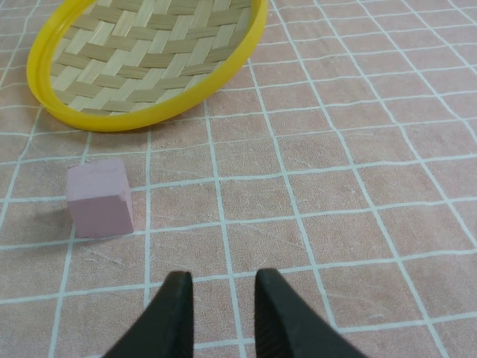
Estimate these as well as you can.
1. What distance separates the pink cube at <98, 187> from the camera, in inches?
Looks like 10.5 inches.
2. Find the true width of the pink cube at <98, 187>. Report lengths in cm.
I'd estimate 3.6 centimeters.
